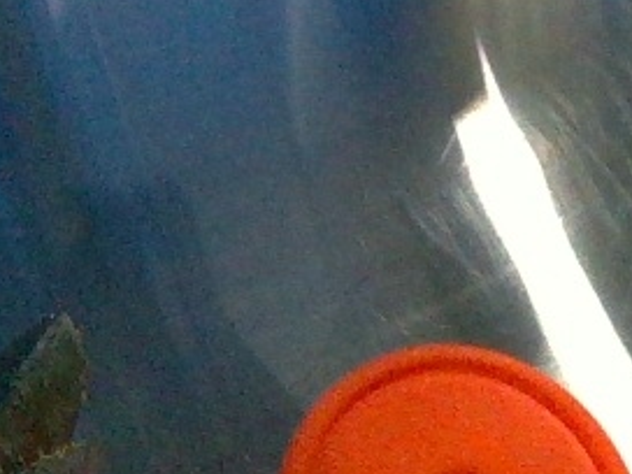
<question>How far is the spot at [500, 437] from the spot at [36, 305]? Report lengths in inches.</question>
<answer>5.8</answer>
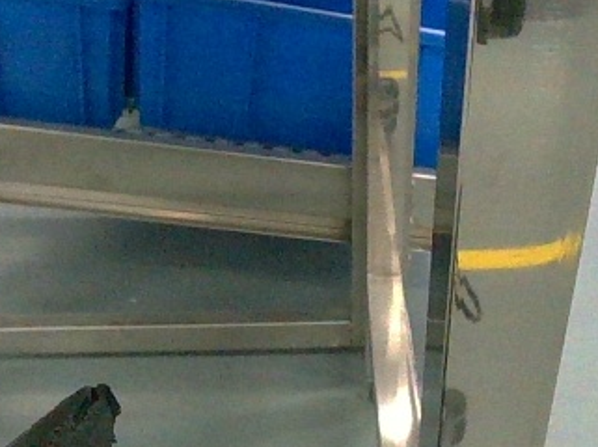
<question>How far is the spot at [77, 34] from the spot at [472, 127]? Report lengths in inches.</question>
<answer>29.5</answer>
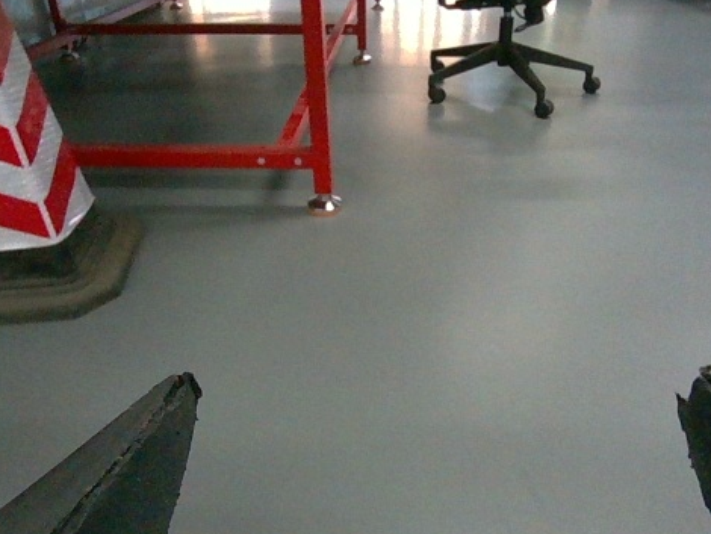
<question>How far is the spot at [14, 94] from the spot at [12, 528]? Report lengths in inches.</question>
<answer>44.4</answer>
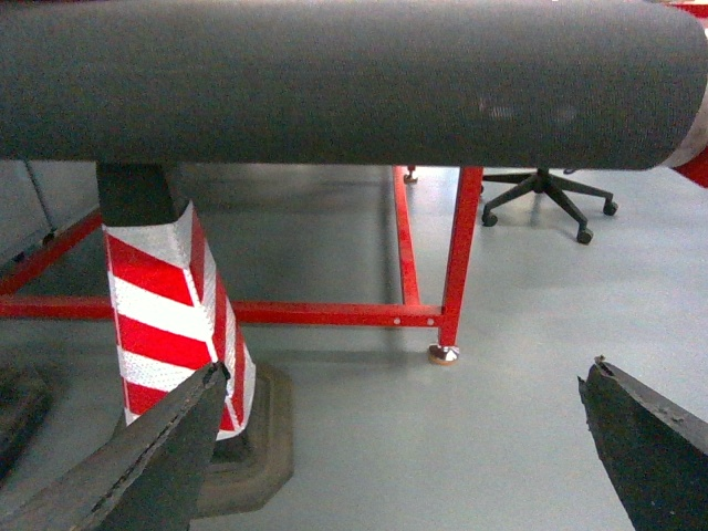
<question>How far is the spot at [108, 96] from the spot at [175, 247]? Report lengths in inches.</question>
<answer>15.7</answer>
